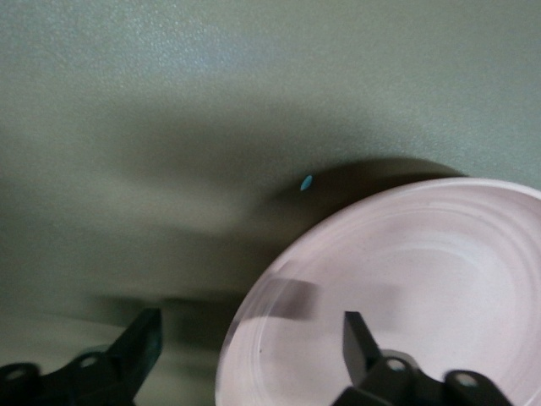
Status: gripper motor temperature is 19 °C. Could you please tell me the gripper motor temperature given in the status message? The gripper motor temperature is 19 °C.
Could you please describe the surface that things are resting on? A plain, greyish-green flat surface
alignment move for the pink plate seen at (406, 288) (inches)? Roughly 3.0 inches to the right and 0.8 inches up.
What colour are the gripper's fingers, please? The gripper's fingers are black.
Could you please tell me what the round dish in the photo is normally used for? It is normally used for holding or serving food.
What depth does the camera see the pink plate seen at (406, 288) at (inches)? The depth is 6.4 inches.
